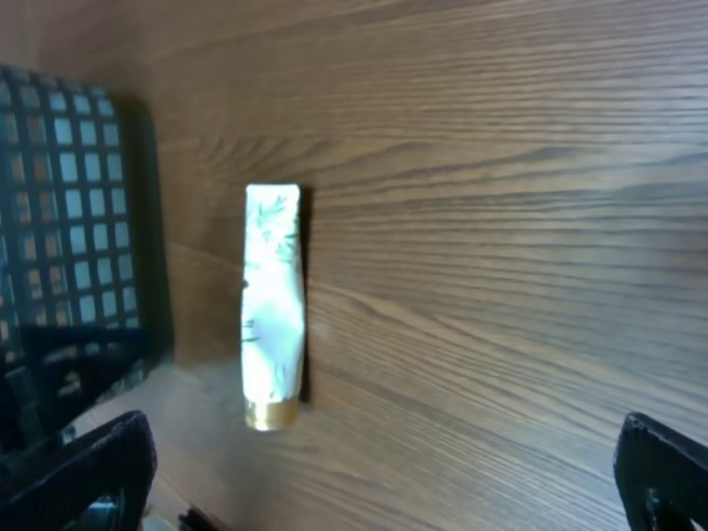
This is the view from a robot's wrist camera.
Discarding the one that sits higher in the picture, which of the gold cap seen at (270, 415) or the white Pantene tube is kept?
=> The gold cap.
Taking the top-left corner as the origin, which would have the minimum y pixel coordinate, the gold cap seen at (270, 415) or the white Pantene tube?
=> The white Pantene tube.
